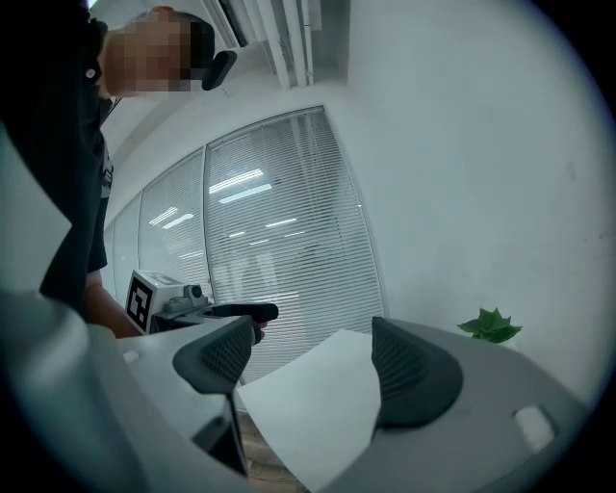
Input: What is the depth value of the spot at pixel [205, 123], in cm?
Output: 110.9 cm
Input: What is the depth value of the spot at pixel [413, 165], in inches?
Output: 31.0 in
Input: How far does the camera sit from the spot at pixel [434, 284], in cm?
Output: 72.4 cm
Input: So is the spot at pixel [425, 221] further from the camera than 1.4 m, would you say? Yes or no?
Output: No
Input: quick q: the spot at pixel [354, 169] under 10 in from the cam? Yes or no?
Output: No
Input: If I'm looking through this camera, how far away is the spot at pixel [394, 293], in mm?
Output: 770 mm
